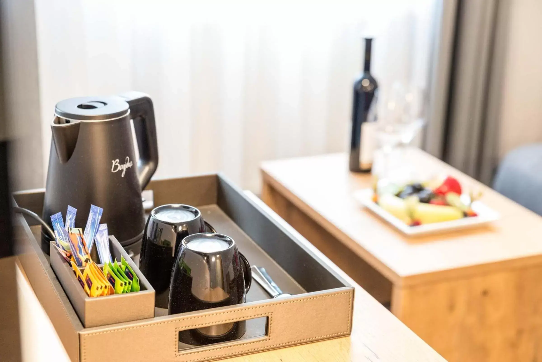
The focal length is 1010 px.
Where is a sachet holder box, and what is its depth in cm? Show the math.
Location: (108, 302)
Opposite edges: (51, 267), (153, 313)
Size in pixels = √((153 - 51)² + (313 - 267)²) = 112 px
True size ≈ 12.7 cm
Distance = focal length × true size / size in pixels = 1010 × 12.7 / 112 = 114.5 cm
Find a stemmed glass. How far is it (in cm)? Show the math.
Location: (397, 134)
Opposite edges: (388, 182), (404, 86)
Size in pixels = √((404 - 388)² + (182 - 86)²) = 97 px
True size ≈ 21.9 cm
Distance = focal length × true size / size in pixels = 1010 × 21.9 / 97 = 228.0 cm
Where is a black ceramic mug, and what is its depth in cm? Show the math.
Location: (209, 284)
Opposite edges: (208, 343), (209, 232)
Size in pixels = √((209 - 208)² + (343 - 232)²) = 111 px
True size ≈ 13.1 cm
Distance = focal length × true size / size in pixels = 1010 × 13.1 / 111 = 119.2 cm
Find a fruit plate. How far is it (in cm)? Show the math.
Location: (428, 227)
Opposite edges: (354, 197), (498, 219)
Size in pixels = √((498 - 354)² + (219 - 197)²) = 146 px
True size ≈ 26.6 cm
Distance = focal length × true size / size in pixels = 1010 × 26.6 / 146 = 184.0 cm
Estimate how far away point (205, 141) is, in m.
2.55
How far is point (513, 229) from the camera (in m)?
1.87
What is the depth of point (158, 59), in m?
2.42
